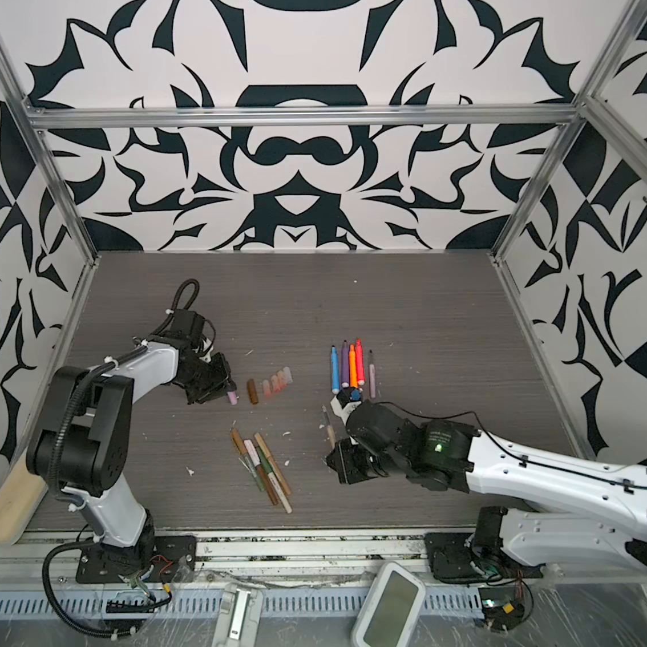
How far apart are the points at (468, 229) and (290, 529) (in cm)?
91.4
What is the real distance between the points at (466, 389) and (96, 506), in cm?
80.1
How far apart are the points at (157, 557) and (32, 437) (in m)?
0.399
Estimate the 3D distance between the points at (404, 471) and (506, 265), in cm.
91.9
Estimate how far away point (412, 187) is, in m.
1.127
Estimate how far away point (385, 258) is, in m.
1.244
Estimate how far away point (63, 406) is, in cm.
49.3
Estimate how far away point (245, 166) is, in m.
1.067
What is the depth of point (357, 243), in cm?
126.4
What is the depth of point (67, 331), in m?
1.125
